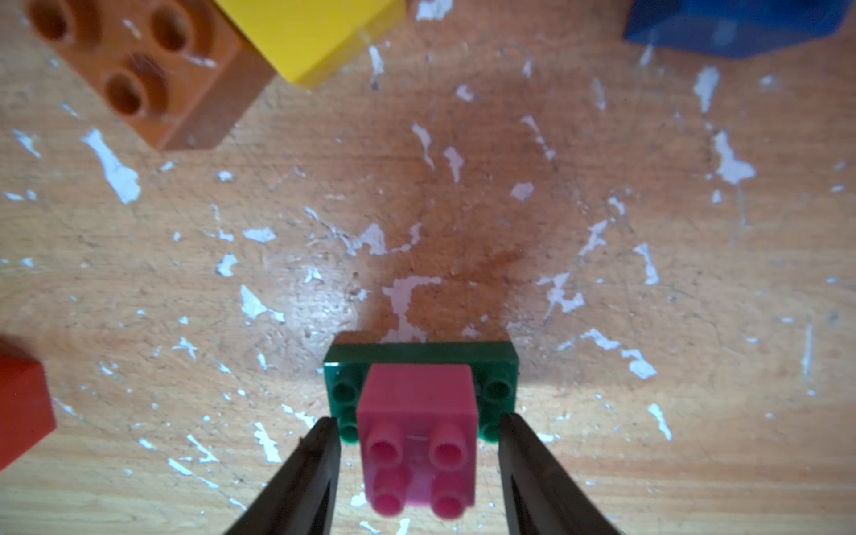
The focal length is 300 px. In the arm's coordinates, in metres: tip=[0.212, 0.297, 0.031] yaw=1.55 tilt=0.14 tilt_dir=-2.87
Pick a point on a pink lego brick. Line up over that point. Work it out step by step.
Pink lego brick: at (418, 463)
Where the gripper would land: (420, 431)
Error right in the image ≈ 0.001 m
Error up in the image ≈ 0.005 m, ignoring height (the point only appears below the landing spot because of the viewpoint)
Image right, in the arm's axes = (cos(yaw), sin(yaw)) = (cos(1.55), sin(1.55)) = (0.021, 1.000)
Image up, in the arm's axes = (-sin(yaw), cos(yaw)) = (-1.000, 0.021)
Move = error right × image right + error up × image up = 0.001 × (0.021, 1.000) + 0.005 × (-1.000, 0.021) = (-0.005, 0.001) m
New position = tip + move = (0.212, 0.297) + (-0.005, 0.001) = (0.207, 0.298) m
Length of the move = √((-0.005)² + 0.001²) = 0.005 m
Lined up before moving (within 0.02 m)? 0.005 < 0.02, so yes
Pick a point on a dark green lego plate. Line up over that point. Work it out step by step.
Dark green lego plate: at (418, 354)
Where the gripper would land: (420, 431)
Error right in the image ≈ 0.000 m
Error up in the image ≈ 0.019 m
Image right, in the arm's axes = (cos(yaw), sin(yaw)) = (cos(1.55), sin(1.55)) = (0.021, 1.000)
Image up, in the arm's axes = (-sin(yaw), cos(yaw)) = (-1.000, 0.021)
Move = error right × image right + error up × image up = 0.000 × (0.021, 1.000) + 0.019 × (-1.000, 0.021) = (-0.019, 0.000) m
New position = tip + move = (0.212, 0.297) + (-0.019, 0.000) = (0.193, 0.297) m
Length of the move = √((-0.019)² + 0.000²) = 0.019 m
Lined up before moving (within 0.02 m)? 0.019 < 0.02, so yes
